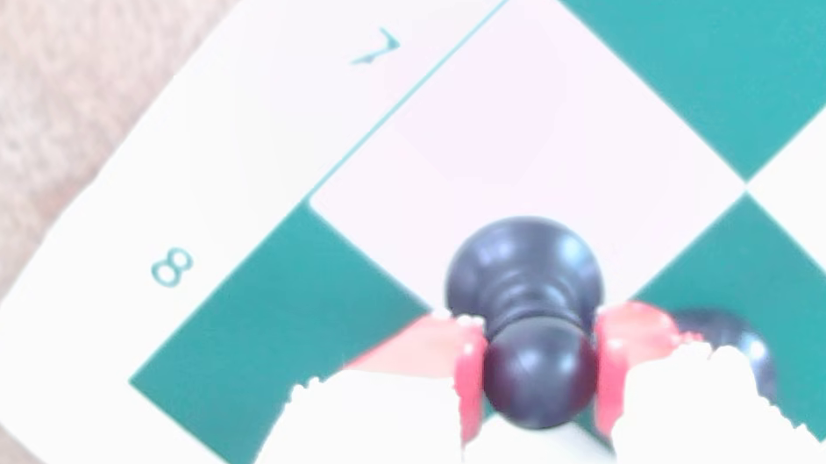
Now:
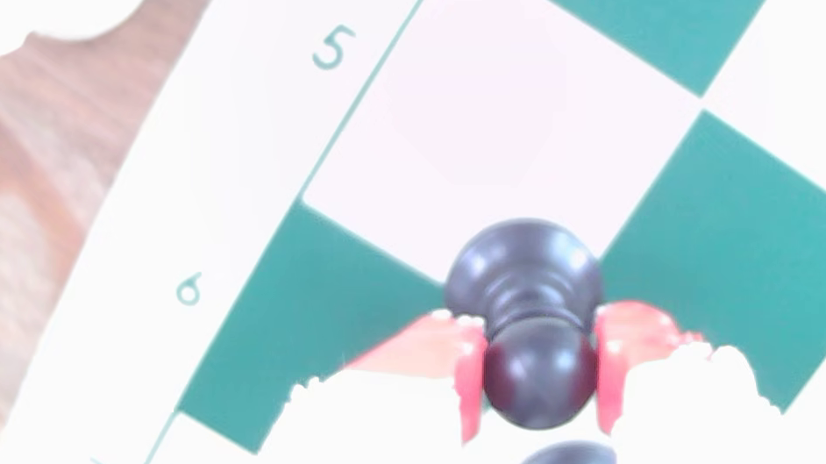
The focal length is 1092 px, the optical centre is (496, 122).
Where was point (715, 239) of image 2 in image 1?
out of view
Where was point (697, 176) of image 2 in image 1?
out of view
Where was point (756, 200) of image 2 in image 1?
out of view
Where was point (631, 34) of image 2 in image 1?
out of view
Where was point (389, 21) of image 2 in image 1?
out of view
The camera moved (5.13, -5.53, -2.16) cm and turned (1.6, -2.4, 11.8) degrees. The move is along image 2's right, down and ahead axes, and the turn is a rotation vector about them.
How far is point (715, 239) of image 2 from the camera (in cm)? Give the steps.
Match in image 1: out of view, so can't triangulate
Estimated depth ≈ 14.1 cm
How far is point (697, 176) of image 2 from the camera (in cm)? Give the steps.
Match in image 1: out of view, so can't triangulate
Estimated depth ≈ 13.9 cm
